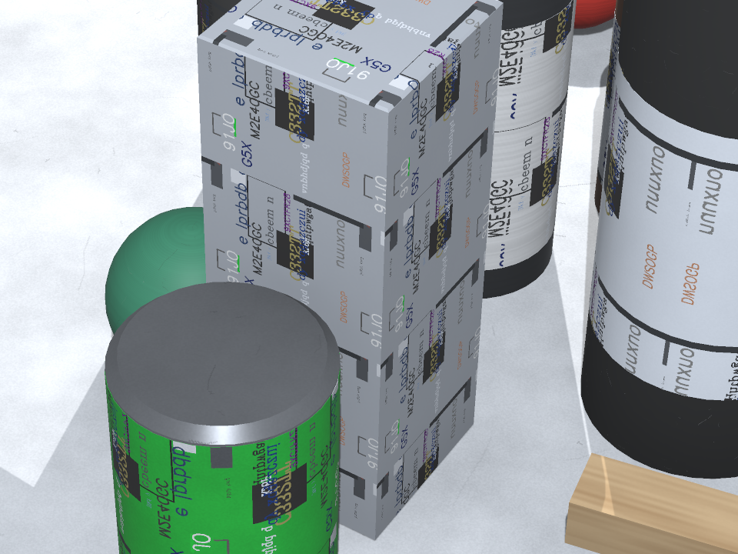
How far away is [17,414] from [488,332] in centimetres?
18.4

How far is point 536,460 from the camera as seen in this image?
2.694ft

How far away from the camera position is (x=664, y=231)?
2.462 feet

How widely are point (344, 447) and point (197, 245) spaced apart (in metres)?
0.10

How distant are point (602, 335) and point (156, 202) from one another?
0.22 metres

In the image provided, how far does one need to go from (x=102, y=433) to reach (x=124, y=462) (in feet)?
0.41

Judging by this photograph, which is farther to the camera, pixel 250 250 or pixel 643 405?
pixel 643 405

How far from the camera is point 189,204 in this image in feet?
3.04

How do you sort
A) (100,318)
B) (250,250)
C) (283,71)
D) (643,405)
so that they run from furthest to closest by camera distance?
1. (100,318)
2. (643,405)
3. (250,250)
4. (283,71)

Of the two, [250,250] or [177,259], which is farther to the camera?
[177,259]

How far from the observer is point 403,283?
2.377 feet

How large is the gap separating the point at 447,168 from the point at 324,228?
0.04m

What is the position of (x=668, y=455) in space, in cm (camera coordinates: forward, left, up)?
(81.2, -10.9, -6.5)

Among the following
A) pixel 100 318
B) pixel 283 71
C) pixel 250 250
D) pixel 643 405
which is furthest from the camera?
pixel 100 318

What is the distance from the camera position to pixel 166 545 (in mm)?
713

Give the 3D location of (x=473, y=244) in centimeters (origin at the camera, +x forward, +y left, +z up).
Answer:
(76.5, -3.6, 1.1)

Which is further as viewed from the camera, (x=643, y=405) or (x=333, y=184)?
(x=643, y=405)

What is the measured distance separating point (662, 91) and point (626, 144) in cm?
3.4

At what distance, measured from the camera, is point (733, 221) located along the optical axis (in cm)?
73.6

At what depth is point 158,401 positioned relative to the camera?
684mm

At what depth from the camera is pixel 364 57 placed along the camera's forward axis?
685mm

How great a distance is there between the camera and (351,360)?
740 millimetres

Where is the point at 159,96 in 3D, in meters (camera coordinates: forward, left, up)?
(0.983, 0.092, 0.079)
